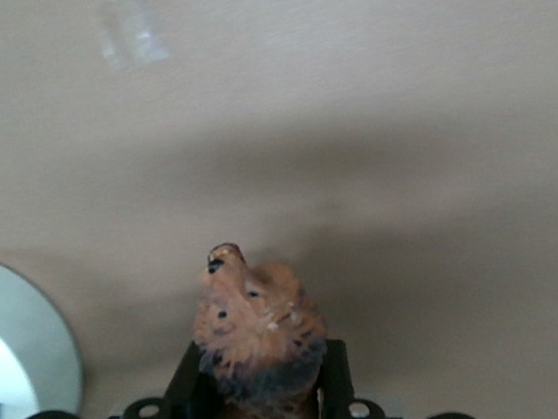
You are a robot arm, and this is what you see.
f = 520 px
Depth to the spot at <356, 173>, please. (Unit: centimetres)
About 21.4 cm from the camera.
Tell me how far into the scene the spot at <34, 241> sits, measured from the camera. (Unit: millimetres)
Roughly 231 mm from the viewpoint.
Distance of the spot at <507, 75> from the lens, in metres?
Close to 0.200 m.
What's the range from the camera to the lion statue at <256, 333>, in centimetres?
I'd say 13.7 cm.
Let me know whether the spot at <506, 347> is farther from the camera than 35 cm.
nope
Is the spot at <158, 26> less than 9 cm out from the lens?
nope
